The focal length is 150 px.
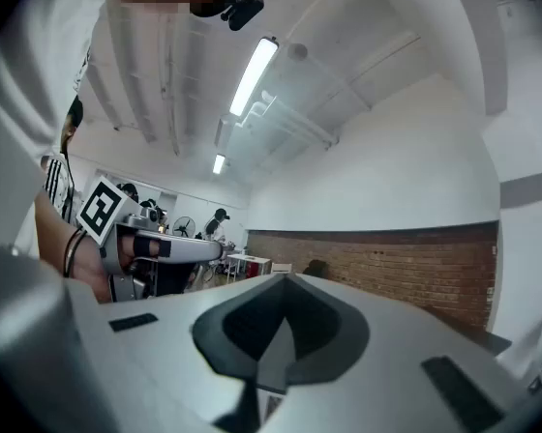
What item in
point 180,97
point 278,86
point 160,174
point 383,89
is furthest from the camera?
point 160,174

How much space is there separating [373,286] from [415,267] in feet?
1.586

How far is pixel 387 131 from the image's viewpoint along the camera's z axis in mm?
1187

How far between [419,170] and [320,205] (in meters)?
1.334

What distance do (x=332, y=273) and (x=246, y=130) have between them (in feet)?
8.237

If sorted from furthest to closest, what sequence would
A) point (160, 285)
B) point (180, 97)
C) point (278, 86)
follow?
point (180, 97)
point (278, 86)
point (160, 285)

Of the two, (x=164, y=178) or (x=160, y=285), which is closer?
(x=160, y=285)

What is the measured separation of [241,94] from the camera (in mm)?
1489

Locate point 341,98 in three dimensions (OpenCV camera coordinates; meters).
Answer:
(0.911, -1.582, 1.450)

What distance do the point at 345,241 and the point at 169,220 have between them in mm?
5096

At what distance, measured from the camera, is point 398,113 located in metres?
1.047

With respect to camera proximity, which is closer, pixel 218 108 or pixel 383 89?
pixel 383 89

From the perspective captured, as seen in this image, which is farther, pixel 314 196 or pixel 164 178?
pixel 164 178

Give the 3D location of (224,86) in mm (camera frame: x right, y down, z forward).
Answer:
(-853, -2165, 1891)

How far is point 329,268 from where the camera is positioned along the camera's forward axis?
1829 mm

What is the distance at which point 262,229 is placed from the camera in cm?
387.2

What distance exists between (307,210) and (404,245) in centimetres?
148.6

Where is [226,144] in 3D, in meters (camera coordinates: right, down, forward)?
(-0.881, -1.386, 2.610)

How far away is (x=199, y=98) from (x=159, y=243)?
3.306m

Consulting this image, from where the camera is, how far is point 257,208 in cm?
455.4

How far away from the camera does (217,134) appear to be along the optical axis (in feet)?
7.951

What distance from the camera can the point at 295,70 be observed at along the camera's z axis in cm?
132.9

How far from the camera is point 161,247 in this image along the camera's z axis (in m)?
0.154
